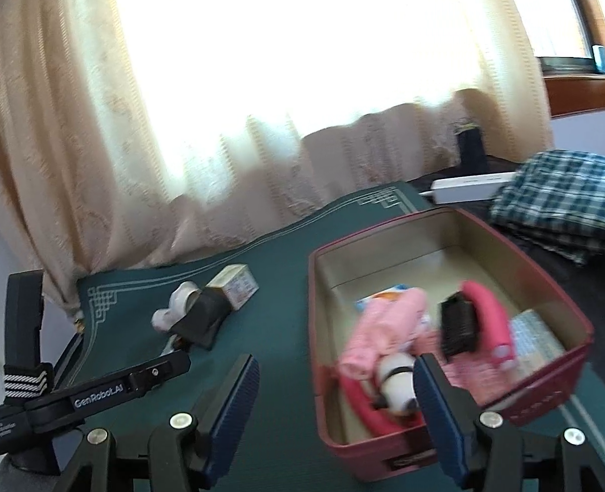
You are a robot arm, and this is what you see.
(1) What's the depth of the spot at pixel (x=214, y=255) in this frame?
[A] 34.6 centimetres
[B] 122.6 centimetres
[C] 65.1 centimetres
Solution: [C]
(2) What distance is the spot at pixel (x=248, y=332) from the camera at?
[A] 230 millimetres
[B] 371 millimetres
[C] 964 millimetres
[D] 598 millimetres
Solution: [B]
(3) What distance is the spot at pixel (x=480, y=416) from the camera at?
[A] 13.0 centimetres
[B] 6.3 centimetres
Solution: [B]
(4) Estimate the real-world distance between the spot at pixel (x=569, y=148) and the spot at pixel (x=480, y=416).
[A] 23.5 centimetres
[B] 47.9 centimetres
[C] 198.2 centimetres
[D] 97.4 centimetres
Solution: [D]
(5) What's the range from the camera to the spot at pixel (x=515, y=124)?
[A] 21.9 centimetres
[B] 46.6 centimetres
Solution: [B]
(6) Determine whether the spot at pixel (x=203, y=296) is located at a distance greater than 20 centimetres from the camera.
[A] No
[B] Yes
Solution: [B]
